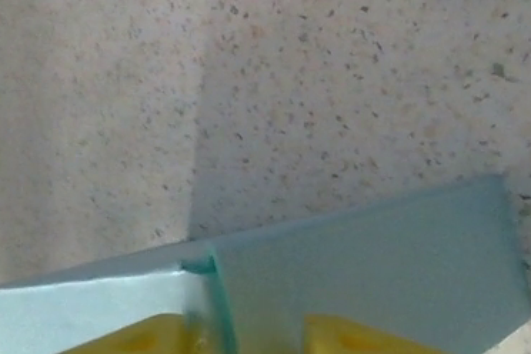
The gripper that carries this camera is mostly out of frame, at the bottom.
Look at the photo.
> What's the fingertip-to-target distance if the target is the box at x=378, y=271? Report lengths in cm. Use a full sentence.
Distance from the claw tips to the box at x=378, y=271 is estimated at 3 centimetres.
